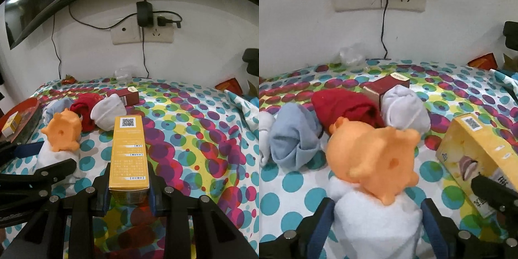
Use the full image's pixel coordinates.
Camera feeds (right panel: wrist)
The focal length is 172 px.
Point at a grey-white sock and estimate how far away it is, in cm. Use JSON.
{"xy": [405, 110], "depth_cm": 13.7}
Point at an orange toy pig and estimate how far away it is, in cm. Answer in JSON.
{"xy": [377, 157], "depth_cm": 8.8}
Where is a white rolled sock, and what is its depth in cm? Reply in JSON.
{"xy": [380, 227], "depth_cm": 8.8}
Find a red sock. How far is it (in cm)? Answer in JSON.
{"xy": [346, 107], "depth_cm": 13.6}
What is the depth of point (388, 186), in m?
0.10
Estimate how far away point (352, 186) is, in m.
0.11
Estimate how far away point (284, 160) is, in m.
0.13
